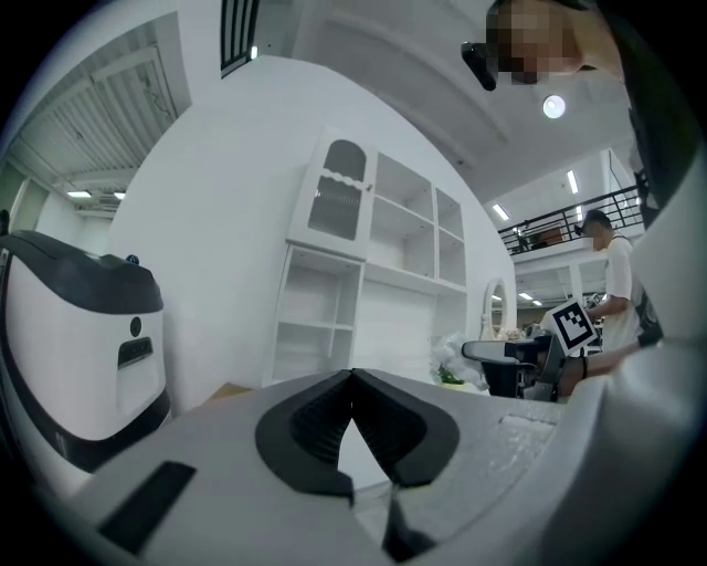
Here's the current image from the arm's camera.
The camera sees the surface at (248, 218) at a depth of 70.7 centimeters.
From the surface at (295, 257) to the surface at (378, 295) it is 50.1 centimeters.
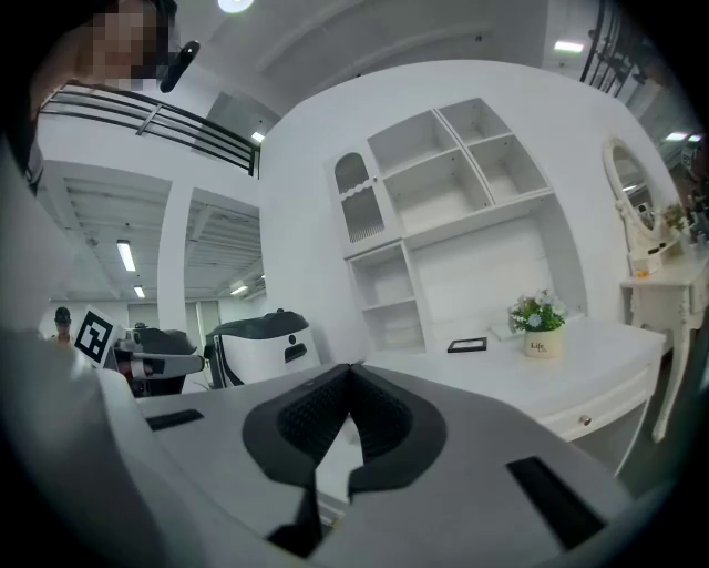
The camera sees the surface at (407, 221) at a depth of 91.4 centimeters.
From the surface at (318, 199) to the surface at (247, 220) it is 170.8 centimeters.
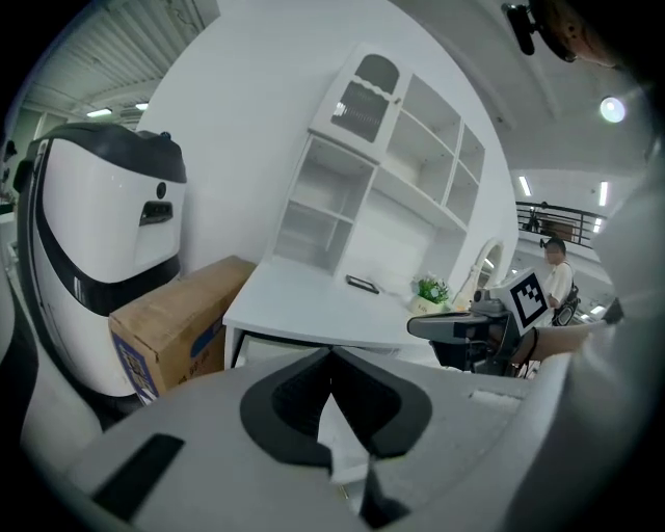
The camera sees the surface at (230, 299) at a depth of 43.7 centimeters.
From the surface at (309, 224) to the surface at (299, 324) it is 60.0 centimeters.
